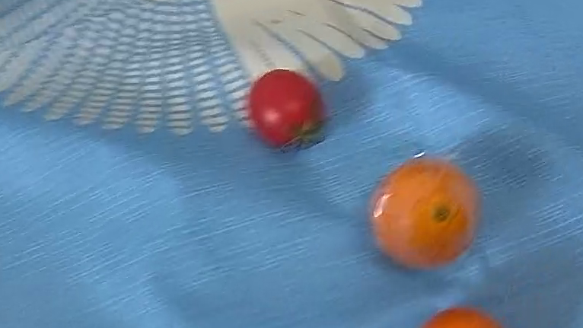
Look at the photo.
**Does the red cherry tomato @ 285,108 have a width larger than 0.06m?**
no

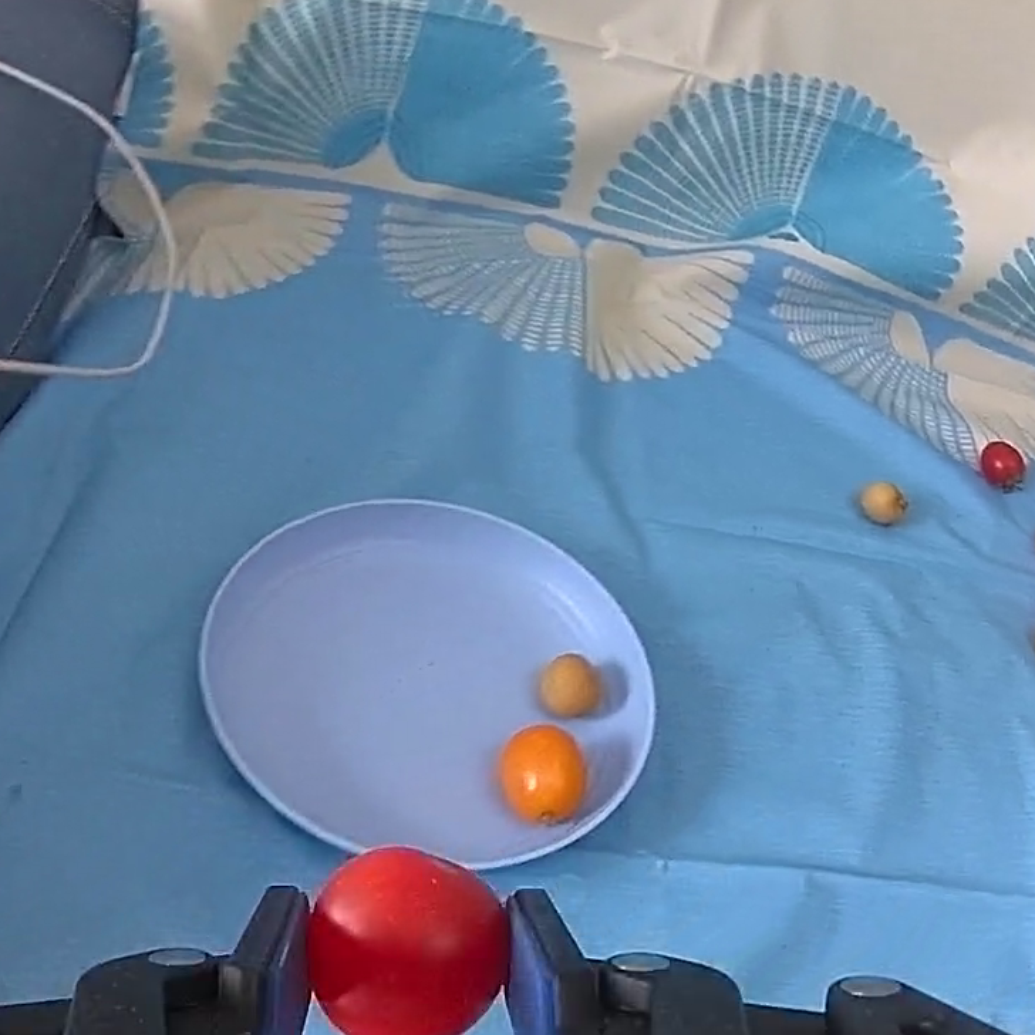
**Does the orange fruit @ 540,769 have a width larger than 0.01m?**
yes

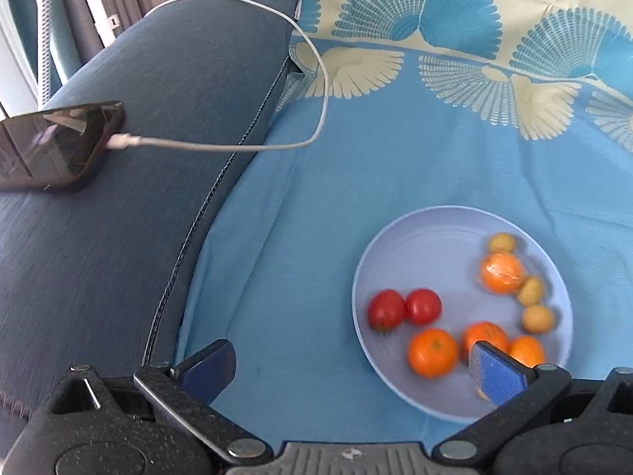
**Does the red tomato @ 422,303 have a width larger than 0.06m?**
no

